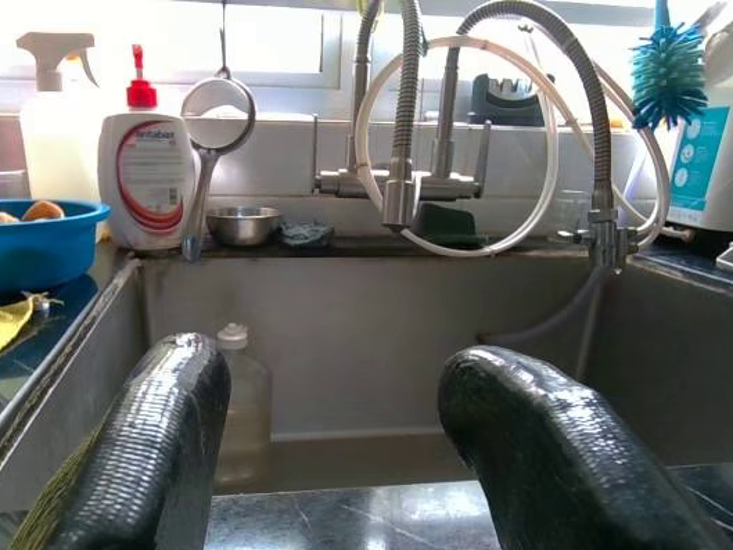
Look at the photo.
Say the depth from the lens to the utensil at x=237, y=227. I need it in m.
0.583m
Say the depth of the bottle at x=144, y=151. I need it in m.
0.542m
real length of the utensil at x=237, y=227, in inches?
2.9in
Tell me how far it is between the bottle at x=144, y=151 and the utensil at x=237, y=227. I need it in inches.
4.6in
